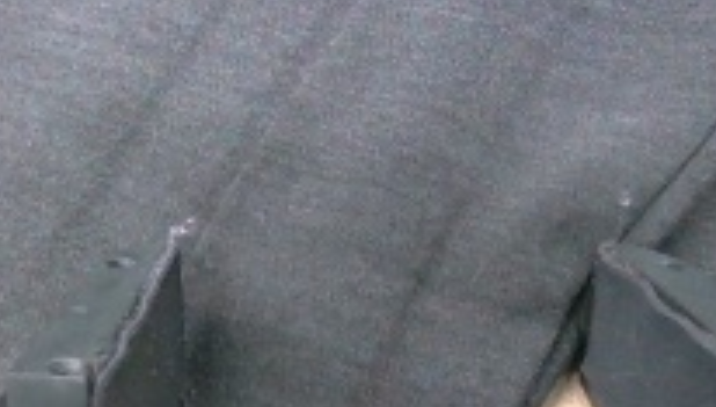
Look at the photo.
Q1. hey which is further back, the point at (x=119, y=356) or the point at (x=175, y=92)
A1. Looking at the point at (x=119, y=356) and the point at (x=175, y=92), the one further back is the point at (x=175, y=92).

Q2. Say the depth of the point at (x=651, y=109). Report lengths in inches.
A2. From where the picture was taken, the point at (x=651, y=109) is about 5.3 inches away.

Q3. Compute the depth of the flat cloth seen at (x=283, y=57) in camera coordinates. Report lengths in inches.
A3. The flat cloth seen at (x=283, y=57) has a depth from the camera of 6.1 inches.

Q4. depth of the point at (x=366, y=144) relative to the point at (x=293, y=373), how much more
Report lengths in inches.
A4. Relative to the camera, the point at (x=366, y=144) is deeper than the point at (x=293, y=373) by 0.9 inches.

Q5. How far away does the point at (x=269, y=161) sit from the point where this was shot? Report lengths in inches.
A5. In camera coordinates, the point at (x=269, y=161) has a depth of 5.4 inches.

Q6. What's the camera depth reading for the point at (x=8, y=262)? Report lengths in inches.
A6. The point at (x=8, y=262) lies at roughly 5.2 inches from the camera.

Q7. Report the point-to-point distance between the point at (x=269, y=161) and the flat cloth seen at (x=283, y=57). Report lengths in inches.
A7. The flat cloth seen at (x=283, y=57) lies at a distance from the point at (x=269, y=161) of about 1.1 inches.

